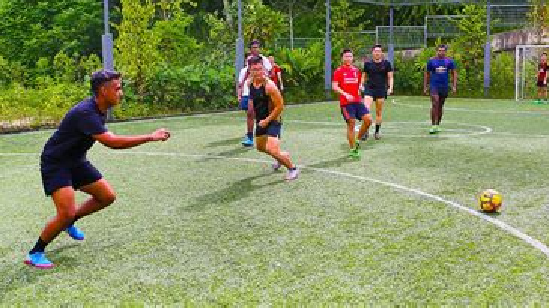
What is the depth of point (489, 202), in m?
6.590
